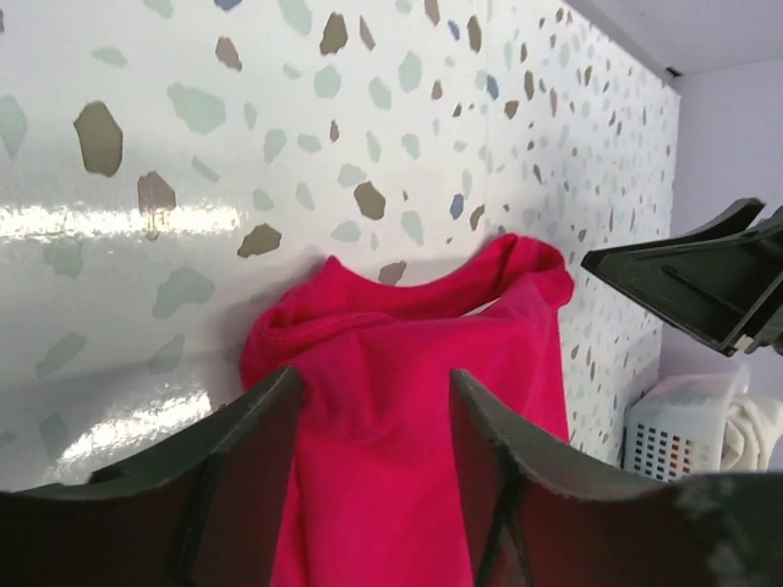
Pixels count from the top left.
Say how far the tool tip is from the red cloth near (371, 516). ~9.2cm
